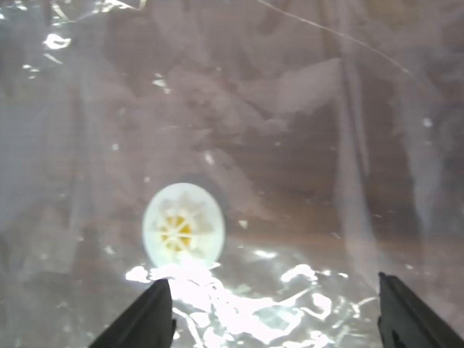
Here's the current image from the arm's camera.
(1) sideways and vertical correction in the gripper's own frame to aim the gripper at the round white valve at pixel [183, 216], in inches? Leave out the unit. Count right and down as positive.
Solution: [-2.1, 1.4]
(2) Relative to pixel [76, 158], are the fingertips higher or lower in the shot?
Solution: lower
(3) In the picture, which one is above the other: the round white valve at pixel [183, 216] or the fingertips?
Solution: the round white valve at pixel [183, 216]
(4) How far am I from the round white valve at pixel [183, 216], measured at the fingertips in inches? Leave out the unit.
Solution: 4.0
